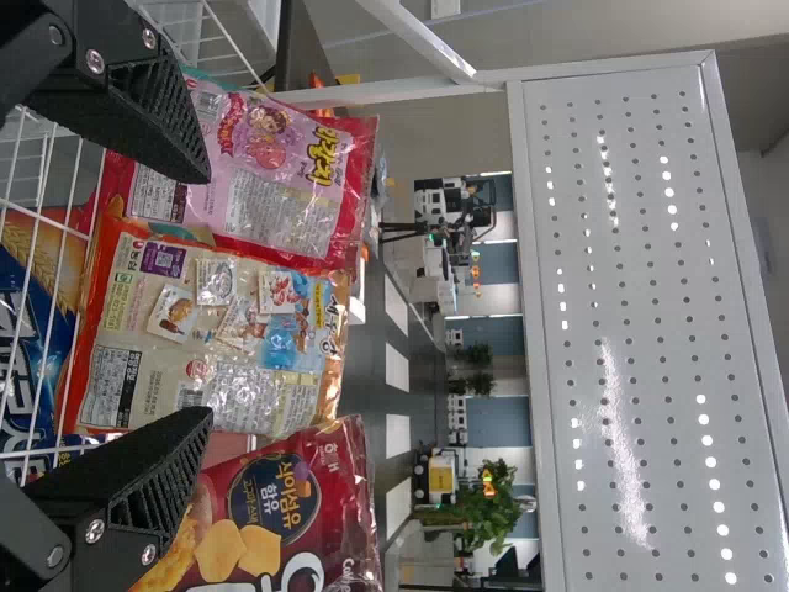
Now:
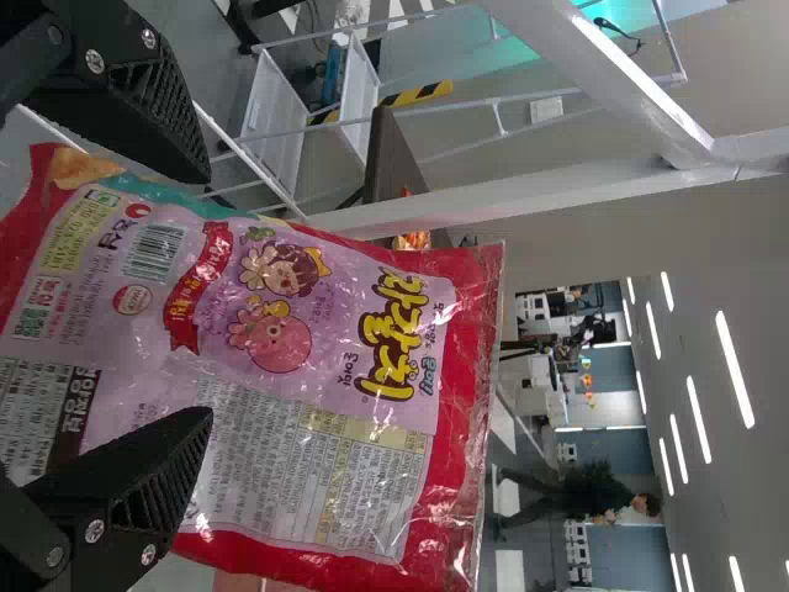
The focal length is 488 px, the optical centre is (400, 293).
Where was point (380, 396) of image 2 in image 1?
[316, 183]
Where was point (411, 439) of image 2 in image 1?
[330, 203]
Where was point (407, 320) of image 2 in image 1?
[329, 149]
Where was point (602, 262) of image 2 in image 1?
[487, 159]
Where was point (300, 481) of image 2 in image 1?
[280, 218]
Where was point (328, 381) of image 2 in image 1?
[293, 174]
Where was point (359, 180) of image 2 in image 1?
[270, 60]
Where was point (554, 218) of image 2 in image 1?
[448, 116]
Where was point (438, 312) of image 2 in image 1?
[344, 147]
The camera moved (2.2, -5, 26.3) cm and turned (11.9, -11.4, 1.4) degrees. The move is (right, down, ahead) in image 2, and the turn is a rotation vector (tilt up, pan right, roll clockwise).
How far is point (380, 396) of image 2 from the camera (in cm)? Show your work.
Match in image 1: (316, 183)
Lens distortion: small
Corrected for the turn = (316, 183) rotated by (-11.9, 11.4, -1.4) degrees = (414, 288)
Shift in y = 288 - 396 = -108 px
Pixels from centre = 288 - 293 = -5 px
Depth = (focal length · move down - pixels from centre · move ahead) / shift = (488 · (-5) - (-5) · 26.3) / (-108) = (-2440 - (-131.5)) / (-108) = -2308.5 / (-108) = 21.4 cm
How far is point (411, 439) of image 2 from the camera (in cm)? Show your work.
Match in image 1: (330, 203)
Lens distortion: small
Corrected for the turn = (330, 203) rotated by (-11.9, 11.4, -1.4) degrees = (427, 307)
Shift in y = 307 - 439 = -132 px
Pixels from centre = 307 - 293 = 14 px
Depth = (focal length · move down - pixels from centre · move ahead) / shift = (488 · (-5) - 14 · 26.3) / (-132) = (-2440 - 368.2) / (-132) = -2808.2 / (-132) = 21.3 cm
